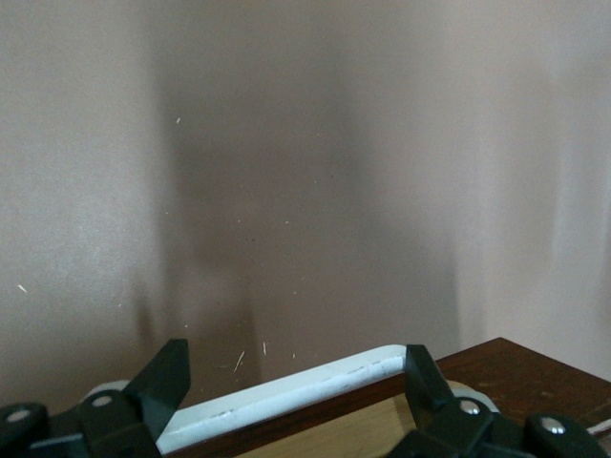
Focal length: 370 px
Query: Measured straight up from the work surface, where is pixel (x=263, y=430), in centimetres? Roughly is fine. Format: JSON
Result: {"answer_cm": 14}
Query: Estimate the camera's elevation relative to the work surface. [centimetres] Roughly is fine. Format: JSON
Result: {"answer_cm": 27}
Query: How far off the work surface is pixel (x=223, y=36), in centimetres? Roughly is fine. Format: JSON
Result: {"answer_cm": 0}
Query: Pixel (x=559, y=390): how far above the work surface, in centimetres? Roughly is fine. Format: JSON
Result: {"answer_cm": 16}
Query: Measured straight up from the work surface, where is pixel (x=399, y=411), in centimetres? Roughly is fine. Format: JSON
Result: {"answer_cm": 15}
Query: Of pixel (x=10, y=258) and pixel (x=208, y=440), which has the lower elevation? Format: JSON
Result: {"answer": "pixel (x=10, y=258)"}
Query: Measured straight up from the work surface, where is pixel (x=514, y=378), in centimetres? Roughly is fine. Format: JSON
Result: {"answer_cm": 14}
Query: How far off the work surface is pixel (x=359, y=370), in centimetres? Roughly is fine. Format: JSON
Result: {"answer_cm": 14}
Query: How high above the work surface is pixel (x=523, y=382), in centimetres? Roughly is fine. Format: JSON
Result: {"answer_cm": 15}
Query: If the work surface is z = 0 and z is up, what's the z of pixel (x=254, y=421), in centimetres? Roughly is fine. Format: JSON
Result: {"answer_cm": 14}
